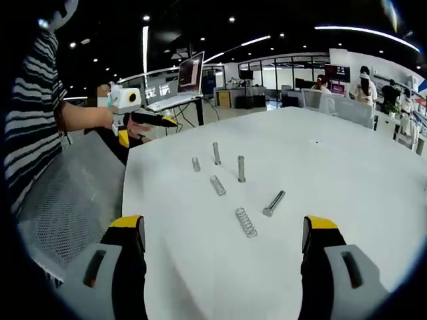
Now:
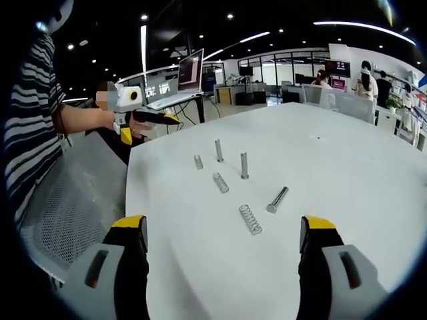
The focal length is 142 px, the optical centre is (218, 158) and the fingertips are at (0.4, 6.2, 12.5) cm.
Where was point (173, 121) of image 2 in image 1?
[170, 124]
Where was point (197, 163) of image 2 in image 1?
[195, 166]
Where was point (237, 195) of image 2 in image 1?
[233, 198]
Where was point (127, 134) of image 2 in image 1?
[124, 136]
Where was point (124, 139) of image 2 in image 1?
[121, 141]
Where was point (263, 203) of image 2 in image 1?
[259, 207]
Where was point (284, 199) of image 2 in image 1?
[280, 202]
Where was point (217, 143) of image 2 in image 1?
[215, 146]
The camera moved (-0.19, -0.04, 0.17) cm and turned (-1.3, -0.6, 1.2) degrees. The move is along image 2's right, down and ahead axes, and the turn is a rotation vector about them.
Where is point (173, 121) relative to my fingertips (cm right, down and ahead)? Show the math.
Match in image 1: (170, 124)
Lens distortion: small
Without the rotation = (170, 124) rotated by (1.3, 0.6, -1.2) degrees = (171, 122)
Disparity in x = 171 - 173 = -2 px, too small to triangulate
Estimated depth: about 31.8 cm
Right of the camera: about -10.9 cm
Down from the camera: about -8.7 cm
Offset = (right, down, depth) - fingertips = (-10.9, -8.7, 31.8) - (0.4, 6.2, 12.5) = (-11.3, -14.9, 19.3) cm
Between the fingers? no
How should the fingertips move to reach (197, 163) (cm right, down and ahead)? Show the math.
Match in image 1: (195, 166)
Lens distortion: small
Without the rotation = (195, 166) rotated by (1.3, 0.6, -1.2) degrees = (197, 163)
Disparity in x = 197 - 197 = 0 px, too small to triangulate
Estimated depth: about 35.3 cm
Right of the camera: about -5.3 cm
Down from the camera: about 1.4 cm
Offset = (right, down, depth) - fingertips = (-5.3, 1.4, 35.3) - (0.4, 6.2, 12.5) = (-5.7, -4.8, 22.8) cm
Between the fingers? no
